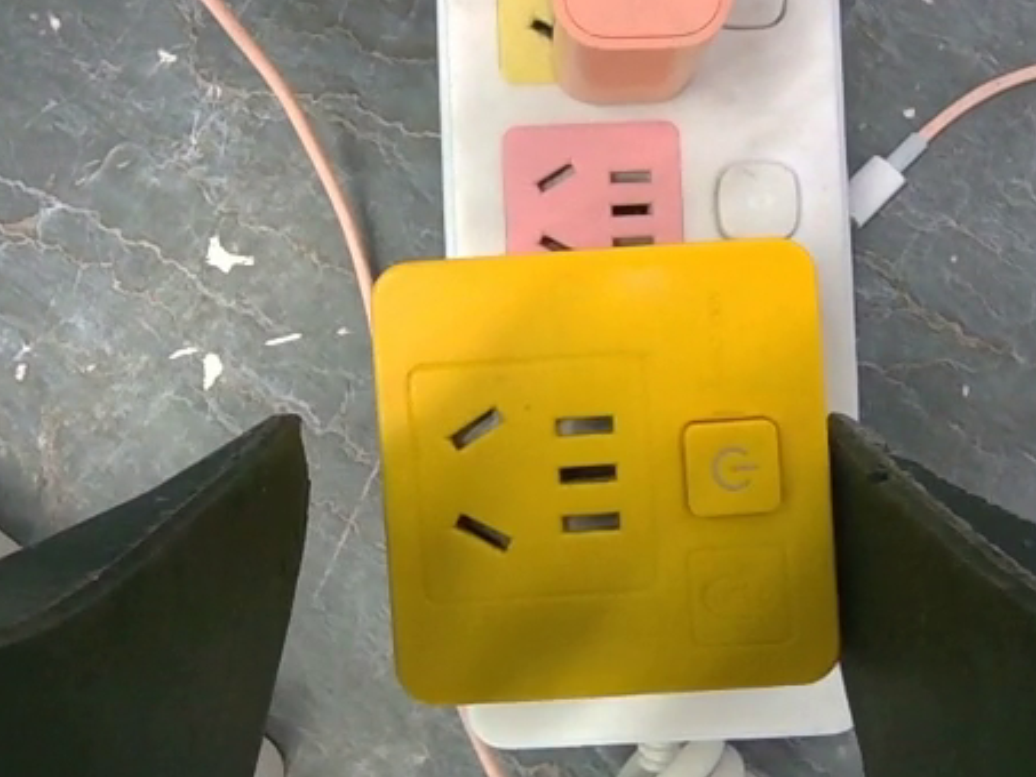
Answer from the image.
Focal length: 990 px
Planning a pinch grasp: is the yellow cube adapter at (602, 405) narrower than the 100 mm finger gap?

Yes

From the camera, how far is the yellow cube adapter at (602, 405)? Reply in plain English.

The distance from the camera to the yellow cube adapter at (602, 405) is 5.0 in.

